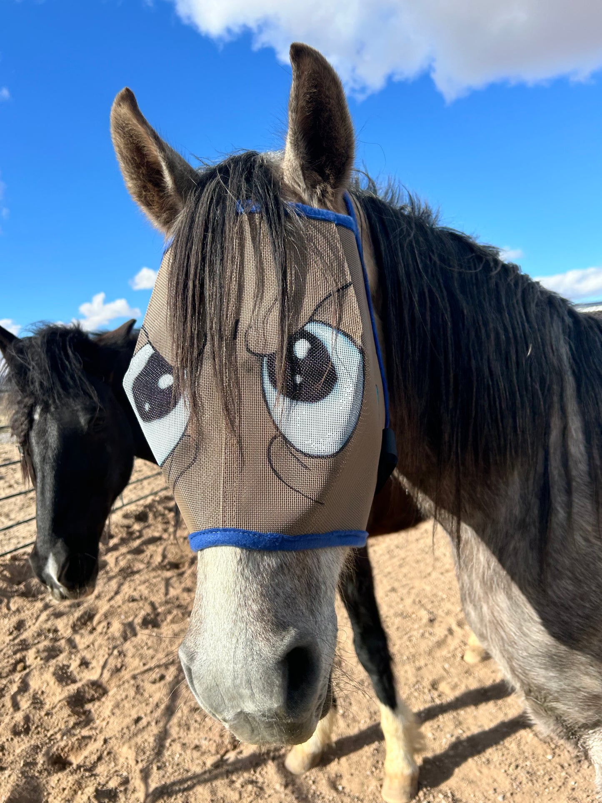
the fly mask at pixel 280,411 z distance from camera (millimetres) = 542
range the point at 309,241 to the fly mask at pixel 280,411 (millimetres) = 203
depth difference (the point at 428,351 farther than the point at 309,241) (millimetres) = 127
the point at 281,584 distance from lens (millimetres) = 521
